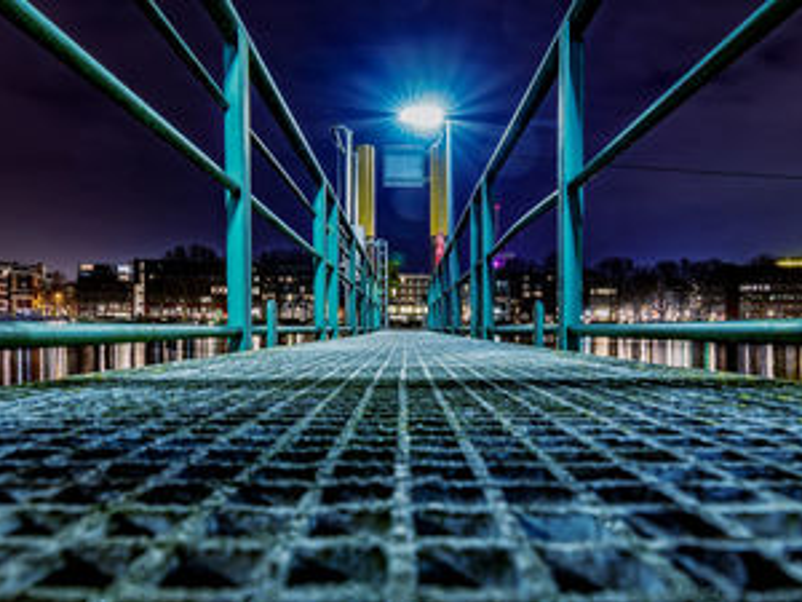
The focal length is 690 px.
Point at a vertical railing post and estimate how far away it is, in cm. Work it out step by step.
Location: (565, 180)
Endpoints: (570, 25), (570, 349)
Span in pixels = 349 - 25 = 324 px
Real span ≈ 105.0 cm
Depth = focal length · real span / span in pixels = 690 · 105.0 / 324 = 223.6 cm
